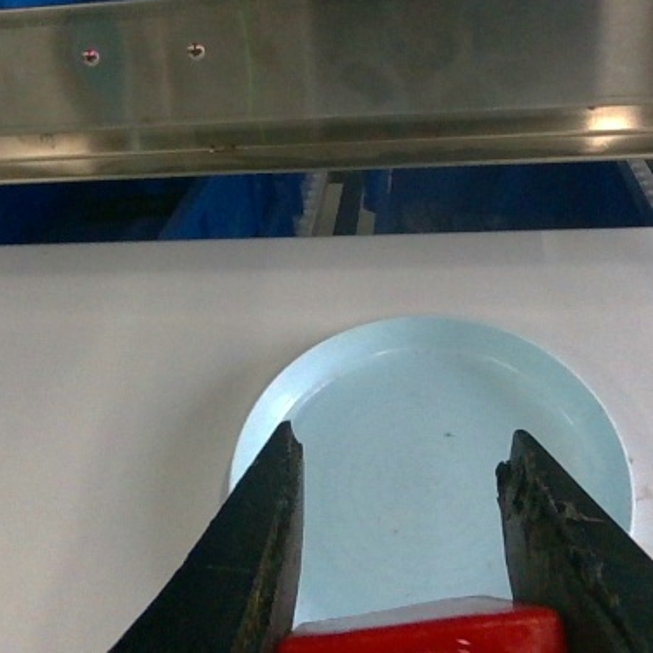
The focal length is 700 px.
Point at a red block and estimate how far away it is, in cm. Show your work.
Position in the image: (504, 648)
Edges: (281, 646), (563, 646)
Size in the image = 563 - 281 = 282 px
Physical size ≈ 3.1 cm
Distance from the camera = focal length * physical size / size in the image = 700 * 3.1 / 282 = 7.7 cm
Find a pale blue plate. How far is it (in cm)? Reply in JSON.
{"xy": [404, 407], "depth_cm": 37.0}
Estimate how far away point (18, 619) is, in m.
0.315
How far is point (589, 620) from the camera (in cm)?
6.9
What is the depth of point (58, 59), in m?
0.367
